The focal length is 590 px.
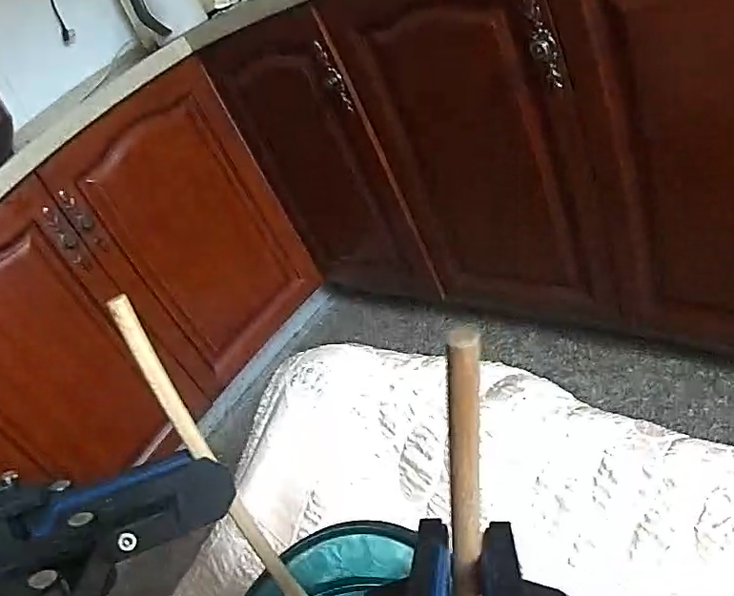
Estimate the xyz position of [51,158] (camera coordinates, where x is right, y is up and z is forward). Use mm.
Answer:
(-605, 280, 986)

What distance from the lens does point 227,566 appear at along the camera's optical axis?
0.344 meters

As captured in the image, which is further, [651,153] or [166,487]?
[651,153]

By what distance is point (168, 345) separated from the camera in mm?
1228

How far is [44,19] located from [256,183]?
2.836 ft

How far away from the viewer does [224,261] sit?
130.4 cm

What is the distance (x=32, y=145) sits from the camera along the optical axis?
37.13 inches

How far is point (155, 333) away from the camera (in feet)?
3.942

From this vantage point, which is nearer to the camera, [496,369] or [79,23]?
[496,369]

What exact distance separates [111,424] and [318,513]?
0.972 m

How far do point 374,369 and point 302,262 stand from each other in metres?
1.119

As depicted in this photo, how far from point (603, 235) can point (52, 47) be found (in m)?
1.505

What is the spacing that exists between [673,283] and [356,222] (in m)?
0.663

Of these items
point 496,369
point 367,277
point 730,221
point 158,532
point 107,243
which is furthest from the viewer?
point 367,277

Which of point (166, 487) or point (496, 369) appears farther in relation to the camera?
point (496, 369)

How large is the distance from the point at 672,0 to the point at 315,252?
1039mm

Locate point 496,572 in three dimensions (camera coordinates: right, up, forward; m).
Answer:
(0.022, -0.048, 0.093)

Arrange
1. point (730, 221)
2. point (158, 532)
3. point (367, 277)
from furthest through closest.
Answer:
point (367, 277), point (730, 221), point (158, 532)

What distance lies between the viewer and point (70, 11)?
1.391 meters

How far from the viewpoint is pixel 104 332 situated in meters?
1.114

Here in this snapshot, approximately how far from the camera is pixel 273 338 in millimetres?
1439

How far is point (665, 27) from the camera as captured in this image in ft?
1.903

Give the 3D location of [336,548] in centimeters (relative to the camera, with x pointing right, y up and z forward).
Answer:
(-1.2, -8.4, 18.5)
